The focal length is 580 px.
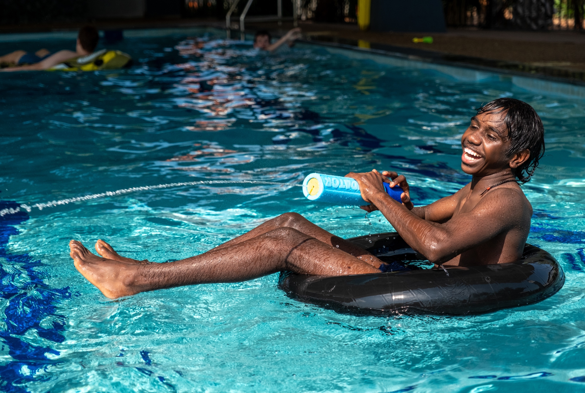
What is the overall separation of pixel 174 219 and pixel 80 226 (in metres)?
0.69

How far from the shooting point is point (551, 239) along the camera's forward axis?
4.00m

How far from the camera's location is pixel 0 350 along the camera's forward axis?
268 centimetres

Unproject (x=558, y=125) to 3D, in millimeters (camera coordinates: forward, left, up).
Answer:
(6805, -3124, 836)

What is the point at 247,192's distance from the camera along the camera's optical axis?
16.7 ft

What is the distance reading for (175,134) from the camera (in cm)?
703

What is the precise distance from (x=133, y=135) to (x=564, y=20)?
11997 mm

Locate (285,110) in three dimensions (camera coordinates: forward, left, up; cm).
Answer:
(829, 10, 123)

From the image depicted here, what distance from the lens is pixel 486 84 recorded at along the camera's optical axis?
9.12 m

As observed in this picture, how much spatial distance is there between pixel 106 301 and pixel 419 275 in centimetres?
162

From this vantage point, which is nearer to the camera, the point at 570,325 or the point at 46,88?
the point at 570,325

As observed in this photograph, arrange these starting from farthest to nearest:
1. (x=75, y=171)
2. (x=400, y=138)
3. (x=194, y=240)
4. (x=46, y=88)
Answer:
1. (x=46, y=88)
2. (x=400, y=138)
3. (x=75, y=171)
4. (x=194, y=240)

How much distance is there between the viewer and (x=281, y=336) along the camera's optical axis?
8.99ft

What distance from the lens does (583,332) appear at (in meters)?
2.73

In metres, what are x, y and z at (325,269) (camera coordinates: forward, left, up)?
(3.01, -0.17, -0.38)

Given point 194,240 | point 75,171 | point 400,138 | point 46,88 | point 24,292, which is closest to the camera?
point 24,292

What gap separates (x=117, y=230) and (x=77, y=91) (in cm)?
616

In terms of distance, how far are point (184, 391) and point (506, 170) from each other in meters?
1.79

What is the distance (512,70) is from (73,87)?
719 centimetres

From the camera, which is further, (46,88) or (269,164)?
(46,88)

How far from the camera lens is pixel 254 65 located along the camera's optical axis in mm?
12609

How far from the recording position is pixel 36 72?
11016 millimetres

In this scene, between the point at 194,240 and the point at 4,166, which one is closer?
the point at 194,240
